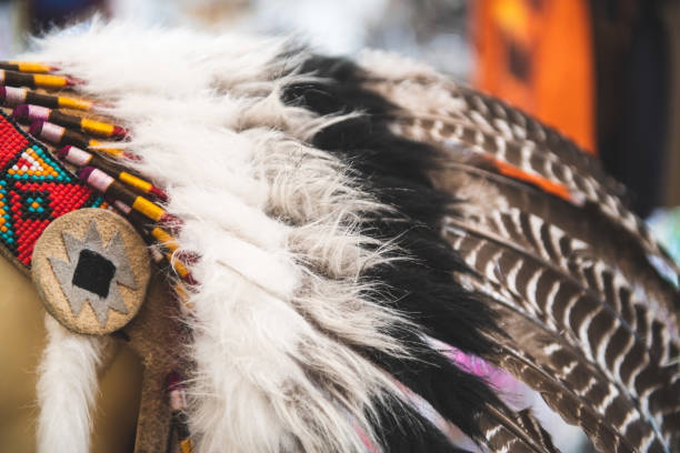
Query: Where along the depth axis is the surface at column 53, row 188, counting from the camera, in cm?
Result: 38.2 cm
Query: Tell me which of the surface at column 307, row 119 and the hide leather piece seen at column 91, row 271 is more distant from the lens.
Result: the surface at column 307, row 119
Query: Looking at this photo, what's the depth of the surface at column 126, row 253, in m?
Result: 0.381 m
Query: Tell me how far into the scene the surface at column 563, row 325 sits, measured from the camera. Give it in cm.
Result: 44.5 cm
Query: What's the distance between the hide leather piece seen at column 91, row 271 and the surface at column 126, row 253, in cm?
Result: 2.0 cm
